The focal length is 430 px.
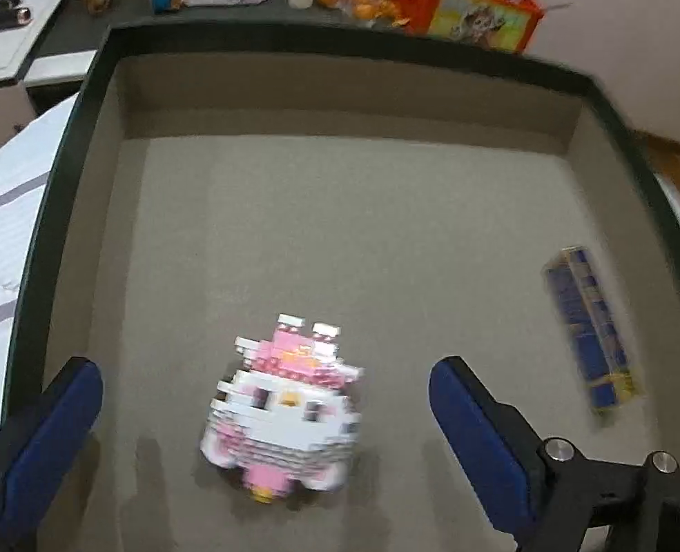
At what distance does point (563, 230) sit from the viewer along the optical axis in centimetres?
22.1

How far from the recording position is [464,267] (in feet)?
0.633

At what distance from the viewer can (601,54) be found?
47.02 inches

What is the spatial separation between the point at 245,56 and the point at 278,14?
2.554 feet

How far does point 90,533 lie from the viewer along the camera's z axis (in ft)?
0.358

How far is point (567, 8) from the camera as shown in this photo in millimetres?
1011

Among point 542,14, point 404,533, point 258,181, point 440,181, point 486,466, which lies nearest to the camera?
point 486,466

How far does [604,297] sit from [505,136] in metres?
0.115

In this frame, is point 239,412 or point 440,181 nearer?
point 239,412

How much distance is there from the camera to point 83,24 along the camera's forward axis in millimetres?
683

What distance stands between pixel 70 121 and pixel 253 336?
0.340ft

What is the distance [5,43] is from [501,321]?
980 millimetres

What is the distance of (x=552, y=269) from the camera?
0.196m

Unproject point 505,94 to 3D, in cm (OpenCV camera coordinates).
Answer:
(10.0, -10.1, 21.8)

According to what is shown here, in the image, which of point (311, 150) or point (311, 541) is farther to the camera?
point (311, 150)

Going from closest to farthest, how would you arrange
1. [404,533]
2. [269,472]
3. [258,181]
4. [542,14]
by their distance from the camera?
1. [269,472]
2. [404,533]
3. [258,181]
4. [542,14]

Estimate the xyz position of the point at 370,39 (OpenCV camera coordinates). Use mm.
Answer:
(19, -113, 183)

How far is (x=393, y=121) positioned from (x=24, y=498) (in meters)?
0.226

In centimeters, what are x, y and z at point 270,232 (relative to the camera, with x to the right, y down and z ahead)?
(-2.9, -1.8, 17.9)

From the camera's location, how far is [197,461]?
0.132 meters

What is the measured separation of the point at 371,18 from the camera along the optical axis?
847mm

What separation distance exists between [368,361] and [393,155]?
110 mm

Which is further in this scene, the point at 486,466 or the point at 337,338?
the point at 337,338
